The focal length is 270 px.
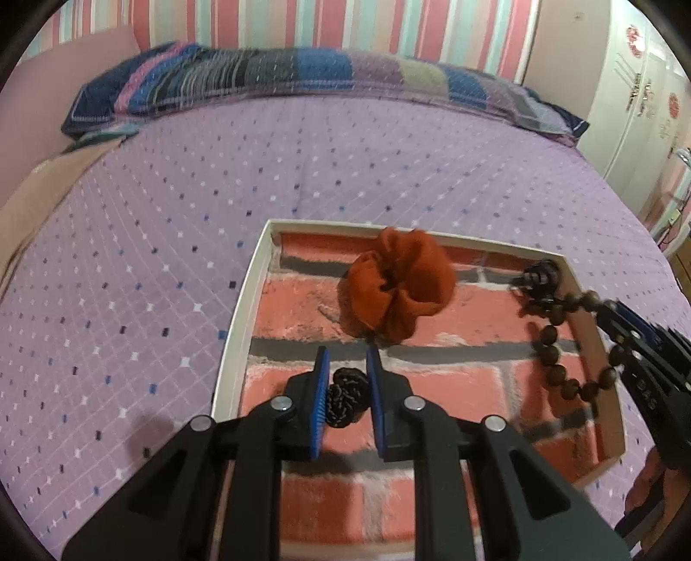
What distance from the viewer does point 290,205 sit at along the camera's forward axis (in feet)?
0.96

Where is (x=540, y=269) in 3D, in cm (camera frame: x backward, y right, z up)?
(-20.9, 19.1, 1.3)

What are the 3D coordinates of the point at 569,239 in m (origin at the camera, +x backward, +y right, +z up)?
(-0.319, 0.370, 0.072)

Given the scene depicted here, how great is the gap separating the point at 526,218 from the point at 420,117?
0.42m

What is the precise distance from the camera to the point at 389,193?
316 mm

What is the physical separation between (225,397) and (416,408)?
0.12 meters

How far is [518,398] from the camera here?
0.17 meters

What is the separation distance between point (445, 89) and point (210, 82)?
755 millimetres

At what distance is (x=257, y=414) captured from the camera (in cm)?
6.7

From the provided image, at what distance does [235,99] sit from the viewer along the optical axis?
1.977ft

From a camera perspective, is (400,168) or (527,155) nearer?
(400,168)

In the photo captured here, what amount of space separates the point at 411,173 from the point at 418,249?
0.762 ft

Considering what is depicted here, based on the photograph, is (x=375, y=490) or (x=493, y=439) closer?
(x=493, y=439)

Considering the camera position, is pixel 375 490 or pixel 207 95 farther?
pixel 207 95

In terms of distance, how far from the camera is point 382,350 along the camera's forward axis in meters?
0.19

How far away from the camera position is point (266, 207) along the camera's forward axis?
28.9 cm

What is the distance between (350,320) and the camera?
0.20 m

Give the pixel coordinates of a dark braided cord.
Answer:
(343, 399)

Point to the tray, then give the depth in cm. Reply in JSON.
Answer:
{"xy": [240, 311], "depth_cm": 16.9}
